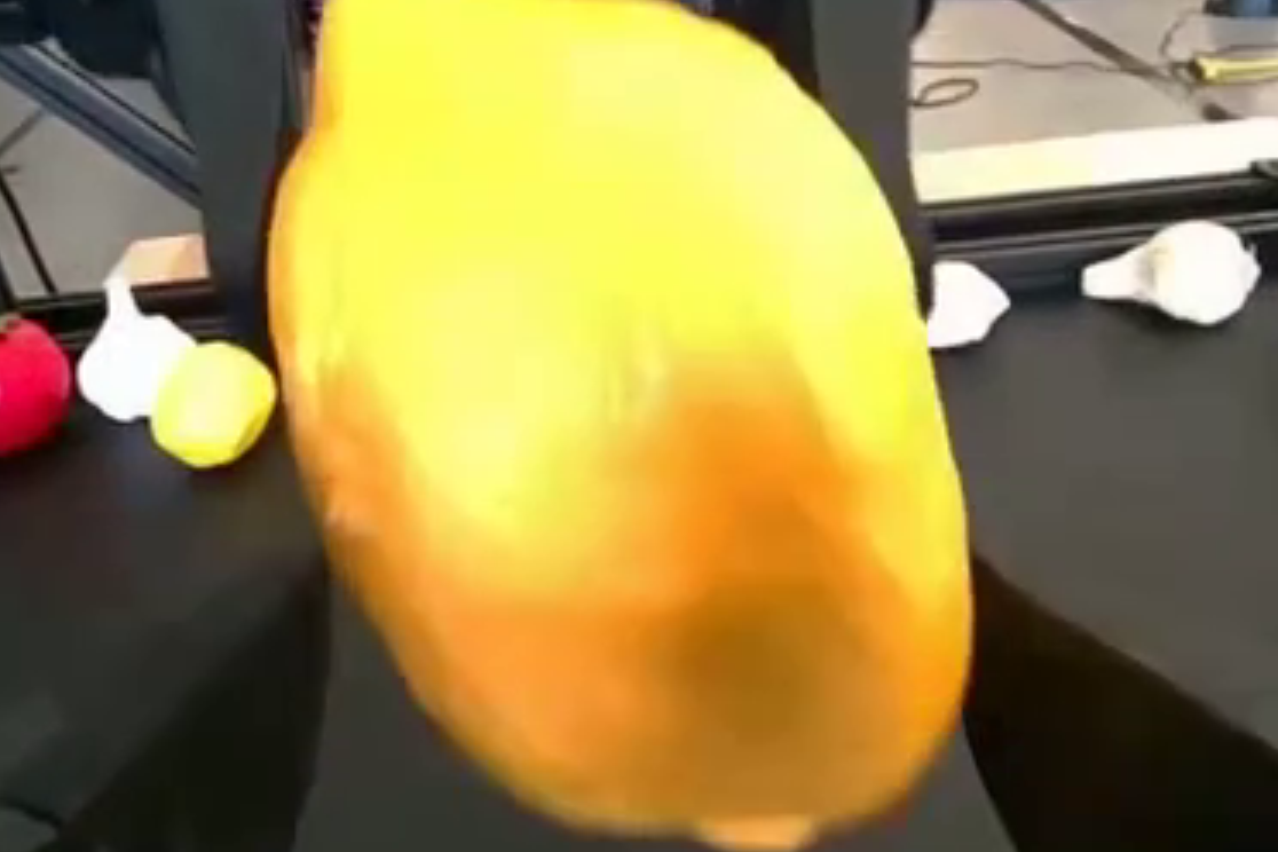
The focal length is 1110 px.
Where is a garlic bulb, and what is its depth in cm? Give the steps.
Position in the image: (139, 348)
Endpoints: (94, 405), (149, 317)
Apparent span = √((149 - 94)² + (405 - 317)²) = 104 px
Physical span ≈ 5.1 cm
Distance from the camera = focal length × physical span / apparent span = 1110 × 5.1 / 104 = 54.4 cm
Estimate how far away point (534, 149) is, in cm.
7.7
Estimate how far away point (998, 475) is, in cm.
43.2
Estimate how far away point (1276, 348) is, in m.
0.479
